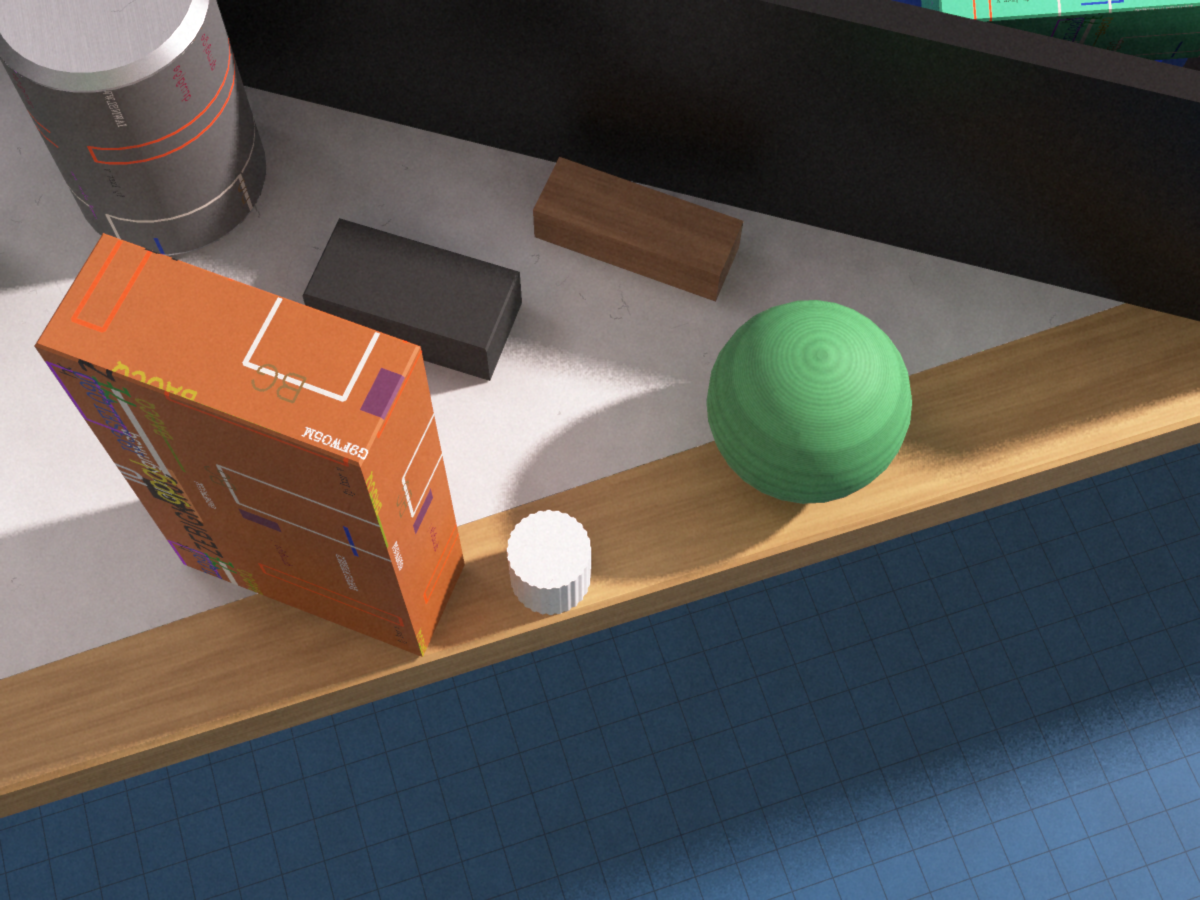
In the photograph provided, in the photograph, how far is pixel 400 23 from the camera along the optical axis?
56.9 centimetres

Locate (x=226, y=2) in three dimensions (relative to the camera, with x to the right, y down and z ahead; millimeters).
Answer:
(-140, -168, 588)

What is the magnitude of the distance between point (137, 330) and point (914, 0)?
345 millimetres

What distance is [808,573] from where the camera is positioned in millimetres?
1349

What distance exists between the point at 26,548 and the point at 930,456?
1.066 feet

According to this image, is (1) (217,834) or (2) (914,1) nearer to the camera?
(2) (914,1)

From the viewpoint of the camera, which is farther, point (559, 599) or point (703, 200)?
point (703, 200)

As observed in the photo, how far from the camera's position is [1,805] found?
53.1 cm

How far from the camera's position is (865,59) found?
20.32 inches

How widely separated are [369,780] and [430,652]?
0.770 meters

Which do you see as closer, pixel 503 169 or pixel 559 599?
pixel 559 599

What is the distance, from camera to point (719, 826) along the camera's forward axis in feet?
4.137

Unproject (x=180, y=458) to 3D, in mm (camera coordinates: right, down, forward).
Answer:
(-118, 2, 440)

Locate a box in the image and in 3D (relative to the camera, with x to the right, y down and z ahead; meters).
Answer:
(418, 295), at (-0.066, -0.056, 0.569)

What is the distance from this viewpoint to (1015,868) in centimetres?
125.0

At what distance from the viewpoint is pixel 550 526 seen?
530 mm

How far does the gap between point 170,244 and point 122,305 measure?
0.194 m

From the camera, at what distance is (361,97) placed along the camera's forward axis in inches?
24.38

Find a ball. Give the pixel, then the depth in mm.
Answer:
(809,401), 506 mm
